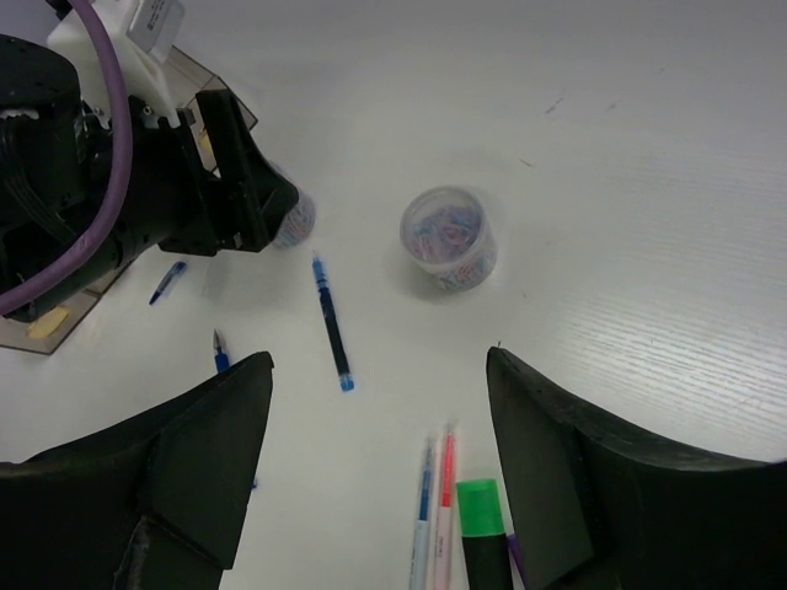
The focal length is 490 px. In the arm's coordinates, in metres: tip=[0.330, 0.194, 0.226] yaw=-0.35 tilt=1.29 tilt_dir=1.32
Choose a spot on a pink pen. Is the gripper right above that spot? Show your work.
Pink pen: pixel (449, 451)
Going straight down, the gripper lands at: (485, 436)
Error right in the image: about -0.024 m
Error up in the image: about -0.009 m
Image right, in the arm's axes = (cos(yaw), sin(yaw)) = (cos(-0.35), sin(-0.35)) = (0.939, -0.343)
Image up, in the arm's axes = (-sin(yaw), cos(yaw)) = (0.343, 0.939)
Move = error right * image right + error up * image up = -0.024 * (0.939, -0.343) + (-0.009) * (0.343, 0.939) = (-0.026, 0.000) m
Goal = tip + move = (0.330, 0.194) + (-0.026, 0.000) = (0.304, 0.194) m
Length of the move = sqrt((-0.026)^2 + 0.000^2) = 0.026 m
Lined up (within 0.02 m)? 0.026 >= 0.02, so no
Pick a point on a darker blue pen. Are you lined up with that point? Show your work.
Darker blue pen: pixel (340, 357)
Going straight down, the gripper lands at: (485, 436)
Error right in the image: about -0.104 m
Error up in the image: about 0.063 m
Image right, in the arm's axes = (cos(yaw), sin(yaw)) = (cos(-0.35), sin(-0.35)) = (0.939, -0.343)
Image up, in the arm's axes = (-sin(yaw), cos(yaw)) = (0.343, 0.939)
Move = error right * image right + error up * image up = -0.104 * (0.939, -0.343) + 0.063 * (0.343, 0.939) = (-0.076, 0.095) m
Goal = tip + move = (0.330, 0.194) + (-0.076, 0.095) = (0.254, 0.289) m
Length of the move = sqrt((-0.076)^2 + 0.095^2) = 0.122 m
Lined up (within 0.02 m)? 0.122 >= 0.02, so no
